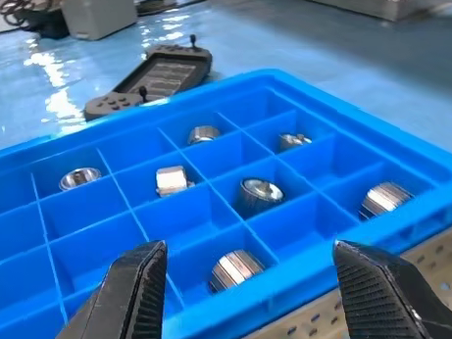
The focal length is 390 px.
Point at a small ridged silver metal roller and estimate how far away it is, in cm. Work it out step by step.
Position in the image: (386, 196)
Edge pixels: (360, 210), (403, 188)
Apparent size = √((403 − 360)² + (210 − 188)²) = 48 px
Real size ≈ 2.8 cm
Distance from the camera = focal length × real size / apparent size = 390 × 2.8 / 48 = 22.8 cm
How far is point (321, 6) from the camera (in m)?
0.73
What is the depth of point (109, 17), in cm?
74.7
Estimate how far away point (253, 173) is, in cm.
28.0
